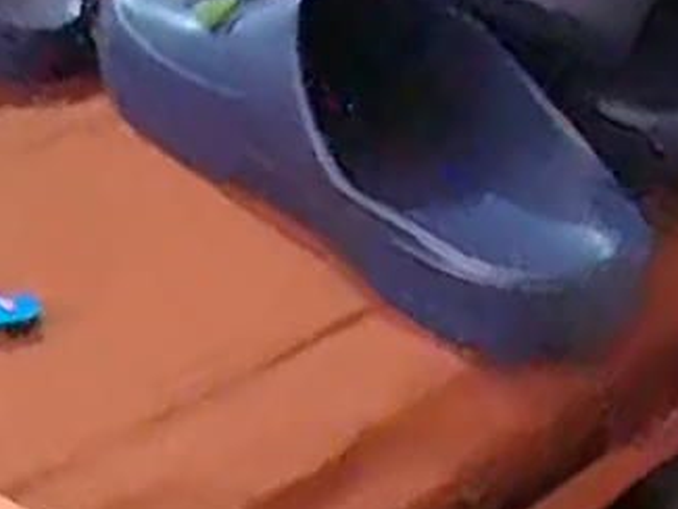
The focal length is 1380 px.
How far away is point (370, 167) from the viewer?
55.7cm

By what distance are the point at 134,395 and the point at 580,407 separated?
343 mm

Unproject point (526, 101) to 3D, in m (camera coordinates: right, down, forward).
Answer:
(0.077, -0.063, 0.586)

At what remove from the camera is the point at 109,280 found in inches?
29.82

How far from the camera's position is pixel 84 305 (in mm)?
757

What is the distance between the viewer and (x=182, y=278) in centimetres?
76.7

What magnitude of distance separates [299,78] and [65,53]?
19.6 centimetres

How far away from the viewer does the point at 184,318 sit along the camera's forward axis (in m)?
0.772

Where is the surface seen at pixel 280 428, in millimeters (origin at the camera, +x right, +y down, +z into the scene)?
(-21, 61, 489)

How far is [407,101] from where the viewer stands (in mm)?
570

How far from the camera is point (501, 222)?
569 millimetres

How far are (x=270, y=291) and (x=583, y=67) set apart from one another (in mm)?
247

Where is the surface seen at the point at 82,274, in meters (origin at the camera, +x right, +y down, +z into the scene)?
(-0.141, 0.011, 0.752)

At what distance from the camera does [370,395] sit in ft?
1.698

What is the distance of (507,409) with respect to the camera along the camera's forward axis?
1.641 ft

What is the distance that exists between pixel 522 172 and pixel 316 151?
0.287ft
